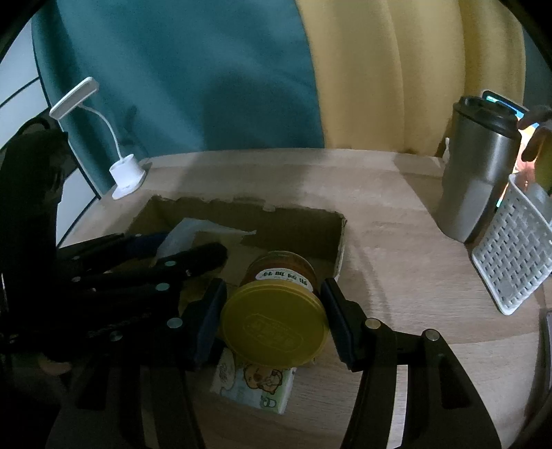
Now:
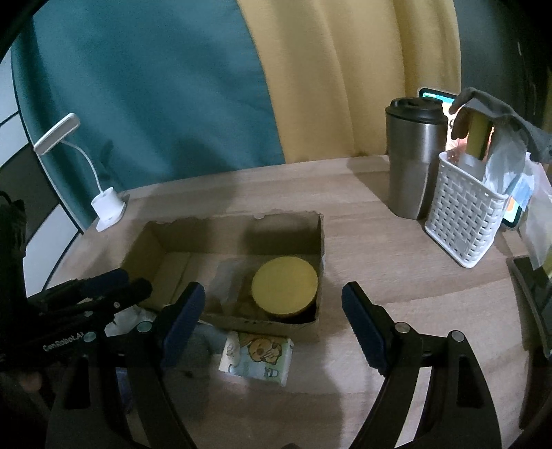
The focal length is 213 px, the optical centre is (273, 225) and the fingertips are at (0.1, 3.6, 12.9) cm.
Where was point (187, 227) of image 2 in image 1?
[191, 208]
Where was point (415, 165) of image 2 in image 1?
[477, 182]
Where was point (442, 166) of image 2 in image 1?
[510, 192]
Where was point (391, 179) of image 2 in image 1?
[445, 190]
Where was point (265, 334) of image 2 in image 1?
[265, 360]
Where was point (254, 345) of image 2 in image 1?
[251, 370]
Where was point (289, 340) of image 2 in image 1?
[292, 369]
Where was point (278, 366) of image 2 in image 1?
[276, 396]
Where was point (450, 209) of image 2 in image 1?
[506, 245]
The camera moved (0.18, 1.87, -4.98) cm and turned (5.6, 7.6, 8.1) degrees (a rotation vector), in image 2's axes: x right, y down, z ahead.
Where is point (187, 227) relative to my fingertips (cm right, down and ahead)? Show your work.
Match in image 1: (191, 208)
Lens distortion: too large to triangulate
Depth by eye: about 27.7 cm
Right of the camera: about -11.9 cm
Down from the camera: about 0.3 cm
From the fingertips = (right, down, depth) - fingertips = (-11.9, 0.3, 27.7) - (0.1, 3.6, 12.9) = (-12.0, -3.3, 14.8) cm
Between the fingers? no
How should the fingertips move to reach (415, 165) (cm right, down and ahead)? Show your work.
Match in image 1: (477, 182)
Lens distortion: too large to triangulate
Depth by eye: about 21.3 cm
Right of the camera: about 17.5 cm
Down from the camera: about -7.4 cm
From the fingertips = (right, down, depth) - fingertips = (17.5, -7.4, 21.3) - (0.1, 3.6, 12.9) = (17.4, -11.0, 8.4) cm
Between the fingers? no
